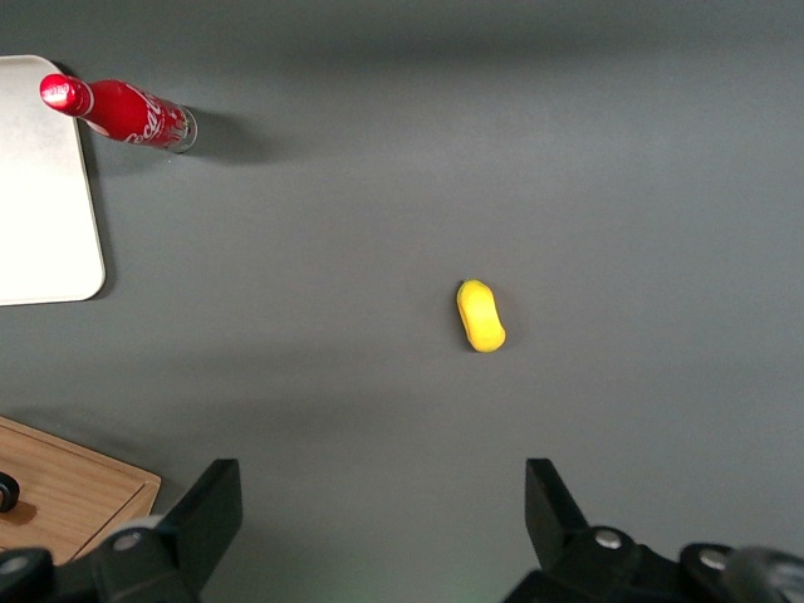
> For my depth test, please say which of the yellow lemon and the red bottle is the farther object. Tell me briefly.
Probably the yellow lemon.
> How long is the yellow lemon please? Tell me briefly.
Maybe 0.082 metres.
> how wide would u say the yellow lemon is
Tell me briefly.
Just about 0.040 metres.
